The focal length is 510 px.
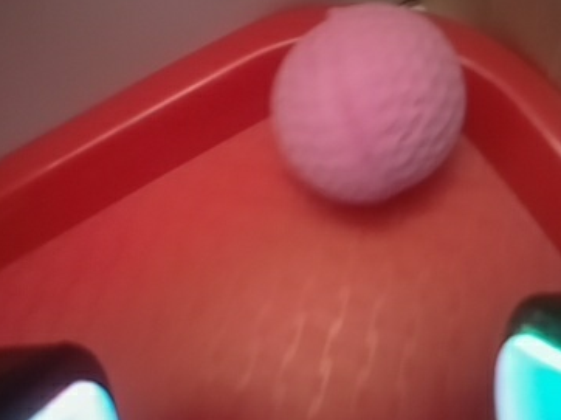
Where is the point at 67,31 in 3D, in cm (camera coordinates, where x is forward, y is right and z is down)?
(10.1, -4.2, -3.5)

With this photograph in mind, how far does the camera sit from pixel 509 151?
0.111m

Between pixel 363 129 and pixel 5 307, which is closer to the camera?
pixel 363 129

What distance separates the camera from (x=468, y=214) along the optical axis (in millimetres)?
117

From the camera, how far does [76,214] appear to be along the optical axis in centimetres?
12.5

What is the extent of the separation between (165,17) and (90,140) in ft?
0.103

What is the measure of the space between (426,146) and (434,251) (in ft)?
0.108

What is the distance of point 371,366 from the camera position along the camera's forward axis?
109 mm

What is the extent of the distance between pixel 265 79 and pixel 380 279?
0.177 ft

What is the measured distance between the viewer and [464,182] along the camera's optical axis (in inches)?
4.68

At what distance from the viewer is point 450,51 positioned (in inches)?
3.58

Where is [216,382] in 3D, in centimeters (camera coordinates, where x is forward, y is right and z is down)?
(11.2, -1.4, 3.7)

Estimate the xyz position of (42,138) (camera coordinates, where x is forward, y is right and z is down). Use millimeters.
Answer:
(116, -54, -16)

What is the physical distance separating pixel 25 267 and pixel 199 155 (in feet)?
0.163

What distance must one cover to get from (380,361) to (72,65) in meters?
0.090

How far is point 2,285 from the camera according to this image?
4.90 inches

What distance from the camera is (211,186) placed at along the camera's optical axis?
127 millimetres

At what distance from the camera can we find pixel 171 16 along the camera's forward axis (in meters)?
0.109
